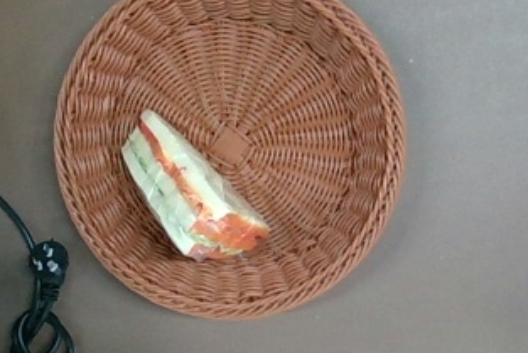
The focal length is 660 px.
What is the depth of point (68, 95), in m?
0.538
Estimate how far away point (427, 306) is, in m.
0.624
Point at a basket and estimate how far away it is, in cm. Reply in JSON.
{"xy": [301, 65], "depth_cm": 56.5}
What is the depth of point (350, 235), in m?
0.562
